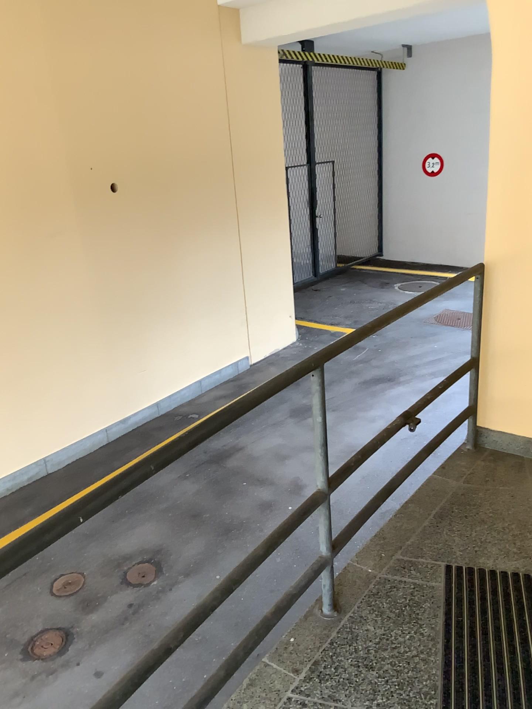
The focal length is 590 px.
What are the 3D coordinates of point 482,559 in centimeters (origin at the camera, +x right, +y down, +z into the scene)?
(81, 79, 220)

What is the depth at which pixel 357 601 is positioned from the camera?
2.04 m

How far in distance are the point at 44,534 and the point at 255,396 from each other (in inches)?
29.5

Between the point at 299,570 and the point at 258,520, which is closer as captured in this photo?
the point at 299,570

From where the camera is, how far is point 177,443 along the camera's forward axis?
4.30 ft

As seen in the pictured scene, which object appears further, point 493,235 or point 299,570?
point 299,570

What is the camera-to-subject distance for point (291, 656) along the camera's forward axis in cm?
184

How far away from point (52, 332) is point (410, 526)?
11.0 feet

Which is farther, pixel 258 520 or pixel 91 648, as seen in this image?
pixel 258 520

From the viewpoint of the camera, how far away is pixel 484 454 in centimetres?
294

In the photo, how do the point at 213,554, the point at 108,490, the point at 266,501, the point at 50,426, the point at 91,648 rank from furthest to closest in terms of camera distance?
the point at 50,426 → the point at 266,501 → the point at 213,554 → the point at 91,648 → the point at 108,490

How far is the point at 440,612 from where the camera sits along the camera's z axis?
6.46 ft

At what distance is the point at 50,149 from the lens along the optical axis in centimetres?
448

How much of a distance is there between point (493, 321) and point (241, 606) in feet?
6.07

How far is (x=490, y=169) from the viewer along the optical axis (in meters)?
2.57

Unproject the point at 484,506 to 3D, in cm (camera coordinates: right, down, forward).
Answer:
(94, 68, 251)

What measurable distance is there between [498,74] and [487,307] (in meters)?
1.00

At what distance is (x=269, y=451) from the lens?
4992mm

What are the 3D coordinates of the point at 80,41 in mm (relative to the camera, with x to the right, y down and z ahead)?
(-1396, -2311, 4461)

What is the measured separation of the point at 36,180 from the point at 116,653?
330 centimetres

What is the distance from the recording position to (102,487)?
3.65 ft

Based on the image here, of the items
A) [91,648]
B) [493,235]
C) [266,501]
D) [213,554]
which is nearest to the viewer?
[493,235]

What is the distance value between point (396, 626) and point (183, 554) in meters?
2.14
